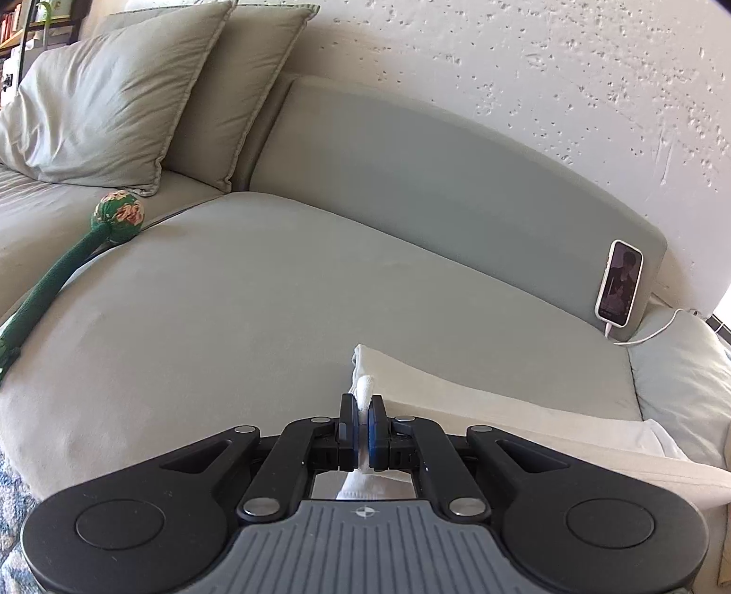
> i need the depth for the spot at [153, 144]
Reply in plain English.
The z-distance from the camera to the spot at [153, 144] is 19.4 in.
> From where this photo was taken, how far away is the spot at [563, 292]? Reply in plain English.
The spot at [563, 292] has a depth from the camera of 22.4 in.
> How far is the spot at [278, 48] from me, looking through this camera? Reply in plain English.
The z-distance from the camera to the spot at [278, 48] is 22.2 in.
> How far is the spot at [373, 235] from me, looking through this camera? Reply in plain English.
Relative to the camera, the spot at [373, 235] sits at a depth of 22.3 in.
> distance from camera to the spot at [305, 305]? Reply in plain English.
The spot at [305, 305] lies at roughly 14.5 in from the camera.
